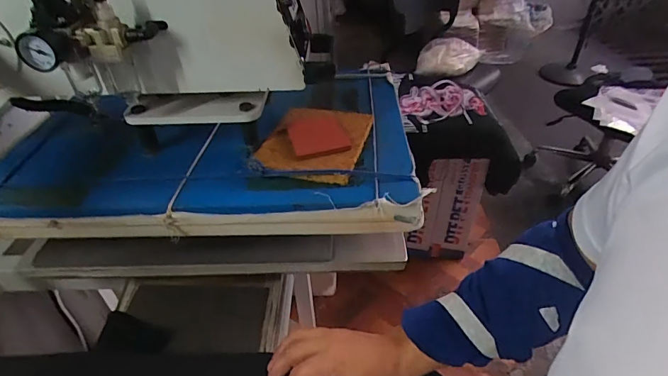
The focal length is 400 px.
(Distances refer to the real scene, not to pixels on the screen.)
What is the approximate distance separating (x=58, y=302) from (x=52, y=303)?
0.017 metres

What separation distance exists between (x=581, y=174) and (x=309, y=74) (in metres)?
2.057

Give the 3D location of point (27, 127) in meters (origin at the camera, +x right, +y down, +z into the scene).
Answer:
(-0.509, -0.101, 0.661)

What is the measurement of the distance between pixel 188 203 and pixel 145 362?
0.190 meters

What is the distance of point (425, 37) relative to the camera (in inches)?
92.21

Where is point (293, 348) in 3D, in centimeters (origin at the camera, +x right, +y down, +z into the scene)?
(-4.3, 16.9, 42.0)

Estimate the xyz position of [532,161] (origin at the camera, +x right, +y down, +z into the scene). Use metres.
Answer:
(1.139, -0.153, 2.292)

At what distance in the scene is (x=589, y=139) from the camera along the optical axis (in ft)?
7.772

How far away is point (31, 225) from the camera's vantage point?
1.682ft

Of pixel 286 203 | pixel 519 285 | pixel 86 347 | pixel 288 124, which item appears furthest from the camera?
pixel 86 347

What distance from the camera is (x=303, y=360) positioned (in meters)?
0.406

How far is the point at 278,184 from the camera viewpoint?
0.518 meters

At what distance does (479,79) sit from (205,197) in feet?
6.069

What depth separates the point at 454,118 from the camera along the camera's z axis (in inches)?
54.63

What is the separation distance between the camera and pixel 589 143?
7.767ft

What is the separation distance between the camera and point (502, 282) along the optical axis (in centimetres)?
37.0

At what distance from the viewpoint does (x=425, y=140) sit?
1.340 m

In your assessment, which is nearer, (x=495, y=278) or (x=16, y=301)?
(x=495, y=278)

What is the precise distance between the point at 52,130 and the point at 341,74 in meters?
0.504

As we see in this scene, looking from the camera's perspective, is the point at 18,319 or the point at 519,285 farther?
the point at 18,319

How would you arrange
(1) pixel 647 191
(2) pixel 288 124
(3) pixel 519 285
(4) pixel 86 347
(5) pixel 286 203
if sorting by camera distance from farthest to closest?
(4) pixel 86 347 → (2) pixel 288 124 → (5) pixel 286 203 → (3) pixel 519 285 → (1) pixel 647 191

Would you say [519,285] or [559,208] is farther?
[559,208]

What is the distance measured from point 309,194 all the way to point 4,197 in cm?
39.8
